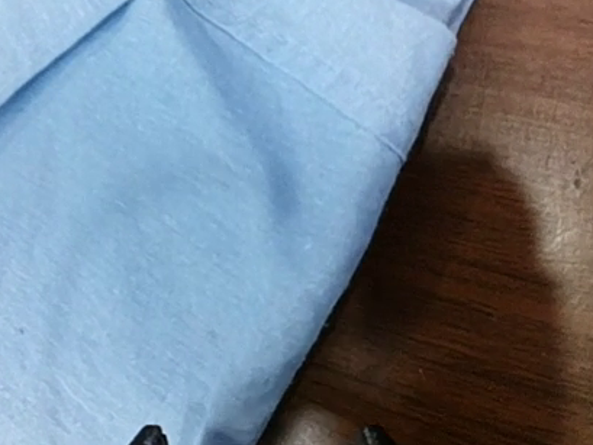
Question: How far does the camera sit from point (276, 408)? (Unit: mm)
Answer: Around 119 mm

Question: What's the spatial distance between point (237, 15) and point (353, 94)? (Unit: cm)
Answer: Around 3.6 cm

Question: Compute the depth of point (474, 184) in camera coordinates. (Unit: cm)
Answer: Around 10.3 cm

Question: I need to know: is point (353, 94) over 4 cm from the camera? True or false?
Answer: True

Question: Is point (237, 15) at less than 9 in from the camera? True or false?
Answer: True

